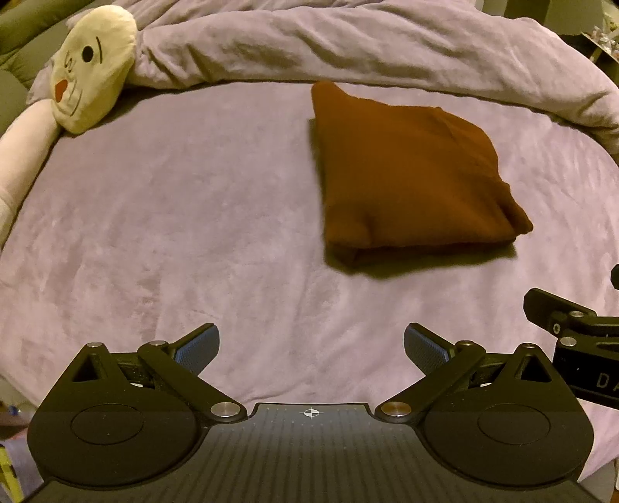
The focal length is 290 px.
Can you see whether the surface at (x=454, y=97) or the surface at (x=300, y=185) is farther from the camera?
the surface at (x=454, y=97)
Tell me the distance from the viewpoint to the surface at (x=377, y=104). I need it in metres.
0.371 m
Say the depth of the surface at (x=440, y=249). I need it in metres.
0.281 m
